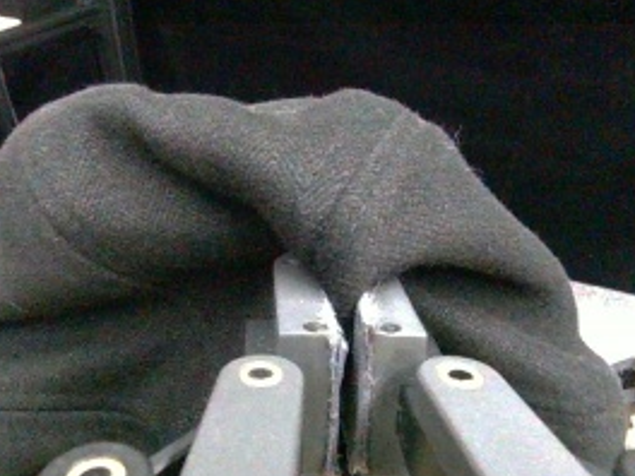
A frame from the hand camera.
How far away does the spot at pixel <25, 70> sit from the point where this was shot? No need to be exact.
Maybe 55 in.
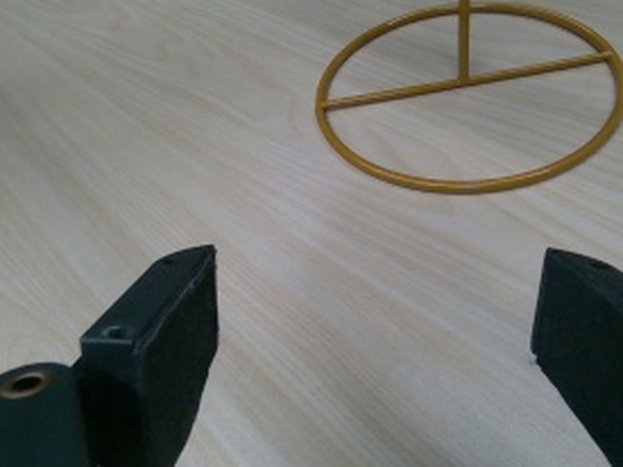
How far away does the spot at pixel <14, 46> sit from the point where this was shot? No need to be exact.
Maybe 16 in.
